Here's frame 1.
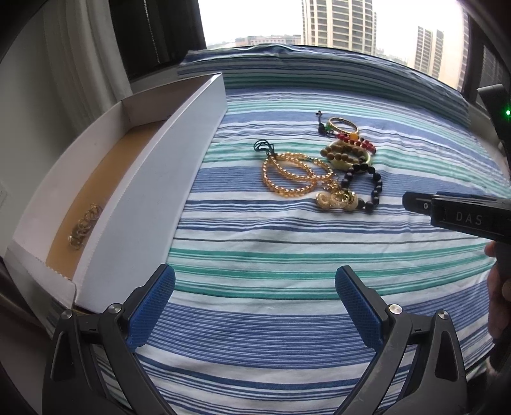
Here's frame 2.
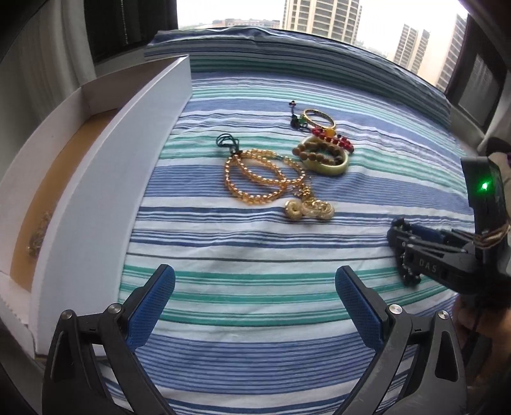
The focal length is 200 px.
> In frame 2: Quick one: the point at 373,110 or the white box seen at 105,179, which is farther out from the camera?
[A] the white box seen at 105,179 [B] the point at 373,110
[B] the point at 373,110
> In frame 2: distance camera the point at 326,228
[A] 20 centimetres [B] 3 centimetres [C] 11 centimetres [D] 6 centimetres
[A] 20 centimetres
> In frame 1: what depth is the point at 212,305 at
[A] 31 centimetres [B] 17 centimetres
[B] 17 centimetres
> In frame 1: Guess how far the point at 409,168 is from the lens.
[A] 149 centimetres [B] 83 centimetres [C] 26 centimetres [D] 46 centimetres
[C] 26 centimetres
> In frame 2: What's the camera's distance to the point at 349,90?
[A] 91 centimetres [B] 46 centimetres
[B] 46 centimetres
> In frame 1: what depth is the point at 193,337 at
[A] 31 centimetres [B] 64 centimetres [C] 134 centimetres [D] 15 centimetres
[D] 15 centimetres
